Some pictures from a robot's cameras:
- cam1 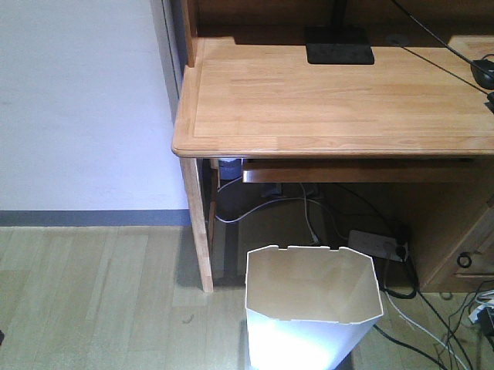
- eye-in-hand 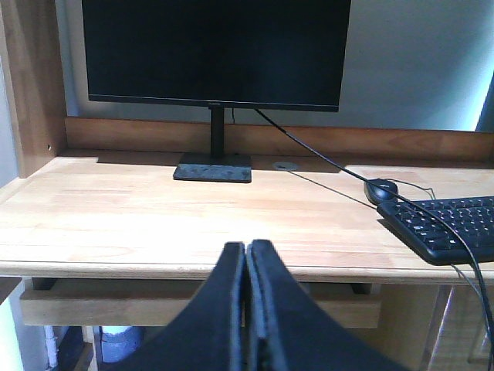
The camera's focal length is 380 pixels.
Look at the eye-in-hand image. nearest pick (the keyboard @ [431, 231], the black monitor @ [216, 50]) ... the keyboard
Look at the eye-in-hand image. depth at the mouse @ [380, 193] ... 75.2 cm
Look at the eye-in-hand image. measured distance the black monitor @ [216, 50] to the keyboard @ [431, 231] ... 52.0 cm
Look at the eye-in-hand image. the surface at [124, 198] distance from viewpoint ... 72.4 cm
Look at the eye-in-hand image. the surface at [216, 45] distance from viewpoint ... 77.8 cm
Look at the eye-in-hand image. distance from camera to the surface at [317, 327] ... 7.1 cm
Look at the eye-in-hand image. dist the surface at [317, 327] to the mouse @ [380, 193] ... 72.4 cm
